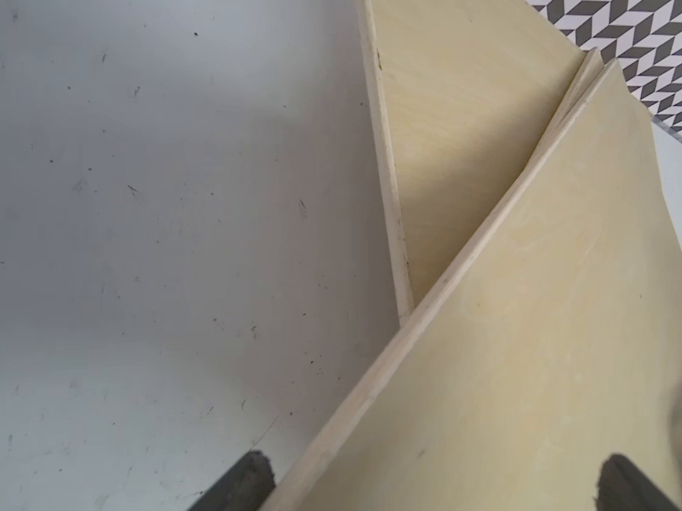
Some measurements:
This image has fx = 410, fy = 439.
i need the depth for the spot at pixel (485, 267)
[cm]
13
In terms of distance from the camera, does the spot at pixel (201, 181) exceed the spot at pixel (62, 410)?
yes
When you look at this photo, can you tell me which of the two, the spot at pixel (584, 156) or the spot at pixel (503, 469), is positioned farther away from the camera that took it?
spot at pixel (584, 156)
